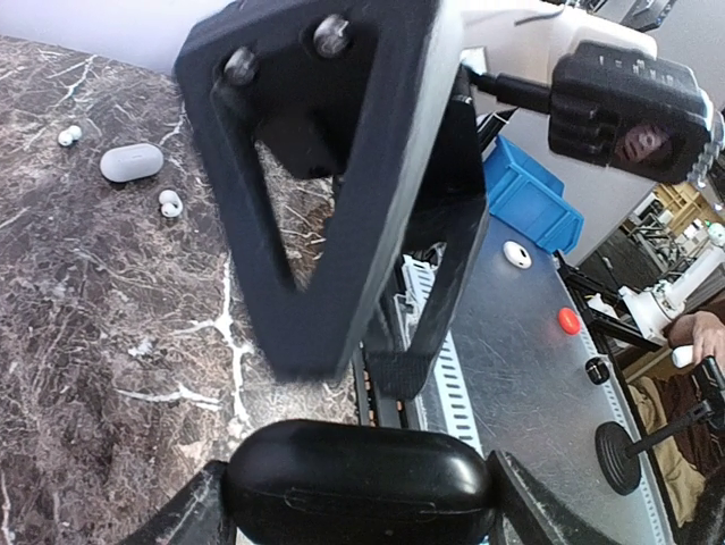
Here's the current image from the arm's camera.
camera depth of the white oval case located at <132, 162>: 317mm
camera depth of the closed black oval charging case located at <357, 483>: 74mm
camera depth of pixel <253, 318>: 69mm
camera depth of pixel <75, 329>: 215mm
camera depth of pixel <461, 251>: 133mm
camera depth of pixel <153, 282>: 275mm
